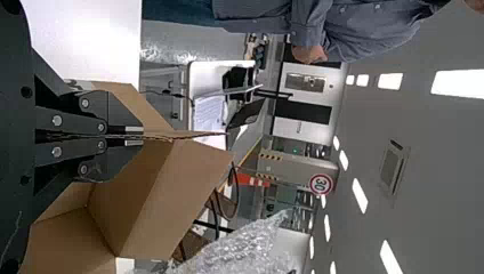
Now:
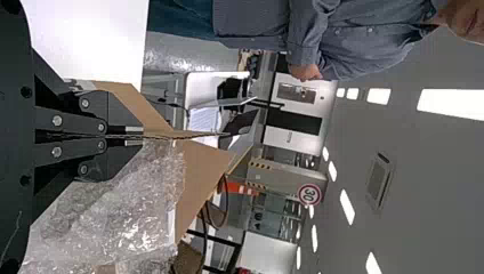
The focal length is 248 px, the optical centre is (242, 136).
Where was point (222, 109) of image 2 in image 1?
[228, 98]
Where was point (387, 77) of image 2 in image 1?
[397, 59]
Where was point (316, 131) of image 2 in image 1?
[326, 121]
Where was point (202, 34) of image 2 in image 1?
[202, 19]
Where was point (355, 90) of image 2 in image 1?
[365, 77]
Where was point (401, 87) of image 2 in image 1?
[413, 70]
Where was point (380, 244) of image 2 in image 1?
[394, 233]
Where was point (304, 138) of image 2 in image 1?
[314, 128]
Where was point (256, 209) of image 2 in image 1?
[267, 200]
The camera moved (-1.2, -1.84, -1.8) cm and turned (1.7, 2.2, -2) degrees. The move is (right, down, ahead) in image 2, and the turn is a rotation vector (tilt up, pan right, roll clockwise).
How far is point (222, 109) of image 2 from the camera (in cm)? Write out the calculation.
Match in image 1: (228, 98)
Lens distortion: small
With the camera's turn undone = (228, 98) rotated by (-1.7, -2.2, 2) degrees = (220, 105)
Parallax in y = 105 - 109 = -4 px, too small to triangulate
Estimated depth ≈ 151.9 cm
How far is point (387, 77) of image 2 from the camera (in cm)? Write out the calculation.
Match in image 1: (397, 59)
Lens distortion: small
With the camera's turn undone = (397, 59) rotated by (-1.7, -2.2, 2) degrees = (385, 74)
Parallax in y = 74 - 77 = -3 px, too small to triangulate
Estimated depth ≈ 456.2 cm
